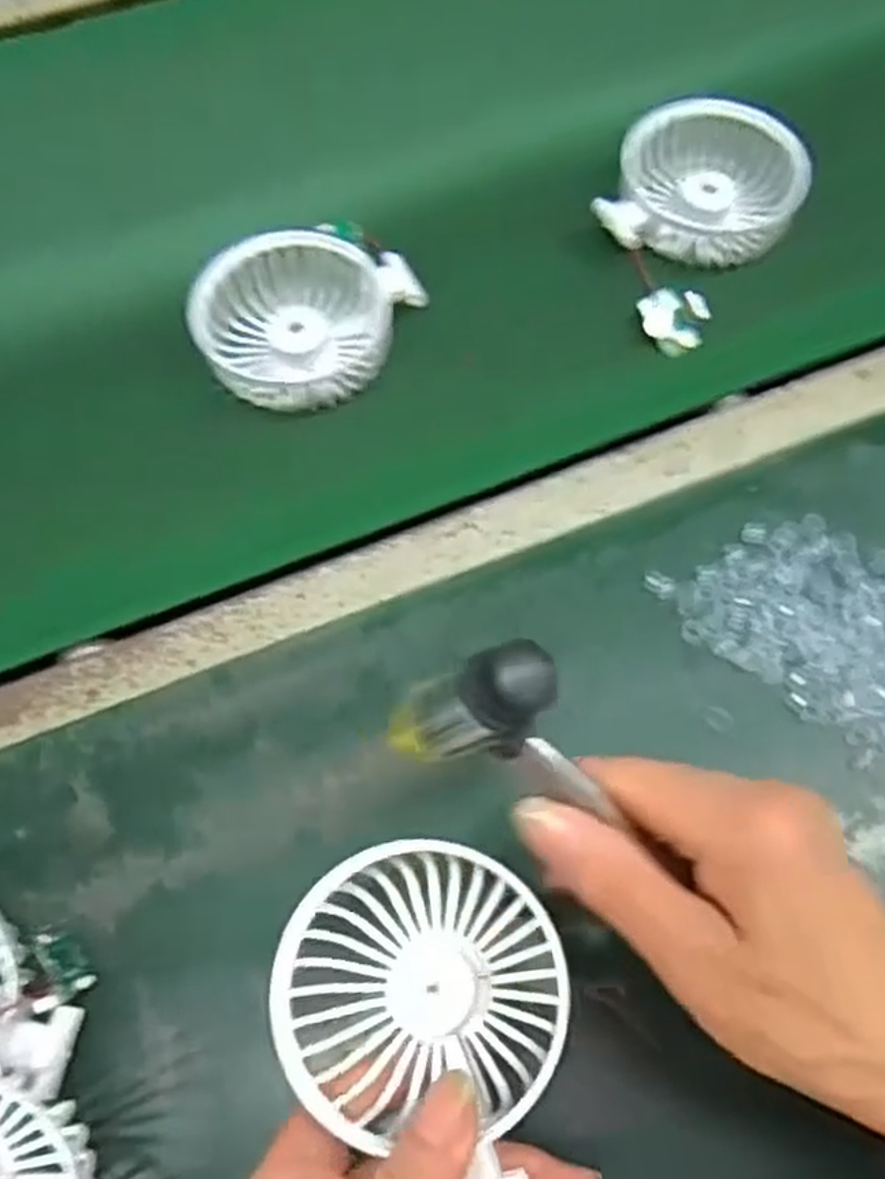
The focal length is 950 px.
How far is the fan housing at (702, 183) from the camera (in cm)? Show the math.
Endpoints: (594, 200), (806, 200)
Real span ≈ 11.0 cm
Span in the image = 806 − 594 = 212 px
Distance from the camera = focal length × real span / span in the image = 950 × 11.0 / 212 = 49.3 cm
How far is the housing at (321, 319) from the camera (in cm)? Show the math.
Endpoints: (185, 304), (427, 304)
Real span ≈ 11.7 cm
Span in the image = 427 − 185 = 242 px
Distance from the camera = focal length × real span / span in the image = 950 × 11.7 / 242 = 45.9 cm
